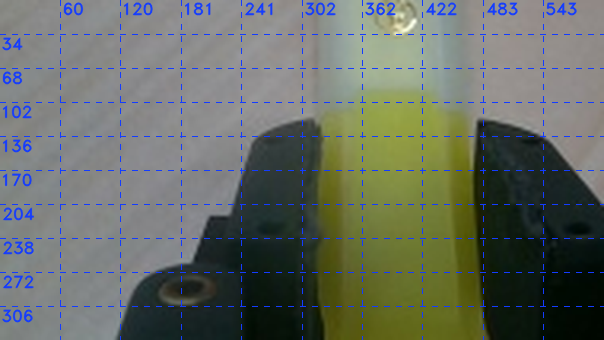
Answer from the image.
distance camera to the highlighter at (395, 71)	9.8 cm
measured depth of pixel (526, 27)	12.9 cm
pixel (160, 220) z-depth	11.3 cm
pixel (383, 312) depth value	8.7 cm
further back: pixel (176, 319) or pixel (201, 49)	Pixel (201, 49)
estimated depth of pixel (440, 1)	11.2 cm
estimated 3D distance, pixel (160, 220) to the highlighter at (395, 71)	4.5 cm
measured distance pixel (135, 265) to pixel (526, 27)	8.3 cm
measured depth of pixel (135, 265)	11.1 cm
